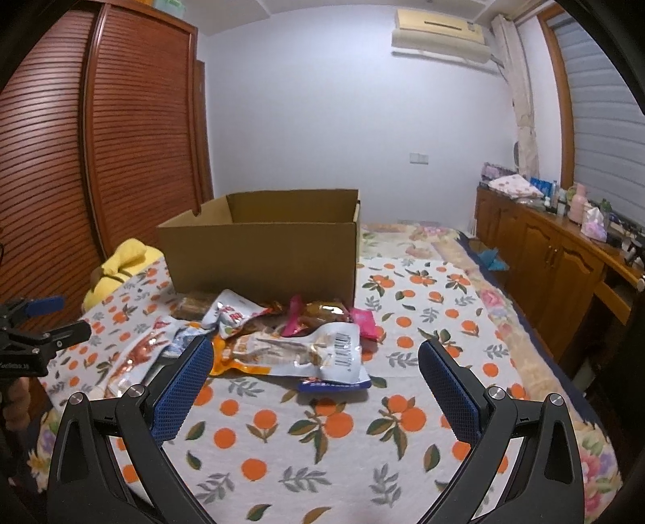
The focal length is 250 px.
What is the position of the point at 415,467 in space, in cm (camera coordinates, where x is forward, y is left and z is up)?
(13.4, -7.7, -15.5)

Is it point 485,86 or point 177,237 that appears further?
point 485,86

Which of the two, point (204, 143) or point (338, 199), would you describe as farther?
point (204, 143)

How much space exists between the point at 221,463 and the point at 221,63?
106.62 inches

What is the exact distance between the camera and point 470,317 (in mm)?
285

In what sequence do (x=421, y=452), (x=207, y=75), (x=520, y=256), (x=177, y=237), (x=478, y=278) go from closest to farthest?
(x=421, y=452) < (x=177, y=237) < (x=478, y=278) < (x=520, y=256) < (x=207, y=75)

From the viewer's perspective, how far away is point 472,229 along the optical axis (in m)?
1.955

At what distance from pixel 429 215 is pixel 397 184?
16.06 inches

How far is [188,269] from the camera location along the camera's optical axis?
35.0 centimetres

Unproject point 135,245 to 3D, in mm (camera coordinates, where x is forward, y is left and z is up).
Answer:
(656, 587, 71)

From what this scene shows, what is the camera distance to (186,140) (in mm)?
1081

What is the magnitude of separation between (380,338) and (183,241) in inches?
11.75

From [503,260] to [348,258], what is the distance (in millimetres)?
1764

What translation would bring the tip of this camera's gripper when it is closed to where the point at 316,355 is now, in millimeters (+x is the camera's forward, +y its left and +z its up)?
(91, 1, -45)

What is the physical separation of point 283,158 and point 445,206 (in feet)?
4.930

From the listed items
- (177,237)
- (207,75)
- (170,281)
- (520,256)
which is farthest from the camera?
(207,75)

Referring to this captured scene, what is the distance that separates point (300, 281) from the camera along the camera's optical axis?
1.046ft

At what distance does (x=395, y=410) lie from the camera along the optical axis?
0.613ft

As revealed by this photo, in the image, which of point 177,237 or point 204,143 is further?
point 204,143

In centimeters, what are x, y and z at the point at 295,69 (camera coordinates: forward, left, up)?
(163.4, 17.1, 168.4)

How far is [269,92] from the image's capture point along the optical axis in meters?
1.758

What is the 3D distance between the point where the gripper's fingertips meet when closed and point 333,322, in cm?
14.4

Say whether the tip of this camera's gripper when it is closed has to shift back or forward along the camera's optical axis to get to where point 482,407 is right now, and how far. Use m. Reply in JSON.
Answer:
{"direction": "back", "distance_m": 0.074}

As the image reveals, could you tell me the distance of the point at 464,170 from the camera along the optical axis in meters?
1.776

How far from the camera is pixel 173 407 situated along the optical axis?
0.213ft

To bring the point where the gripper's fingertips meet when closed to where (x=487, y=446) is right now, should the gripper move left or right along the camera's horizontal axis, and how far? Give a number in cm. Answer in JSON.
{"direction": "right", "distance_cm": 4.3}

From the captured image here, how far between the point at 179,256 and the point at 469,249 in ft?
4.245
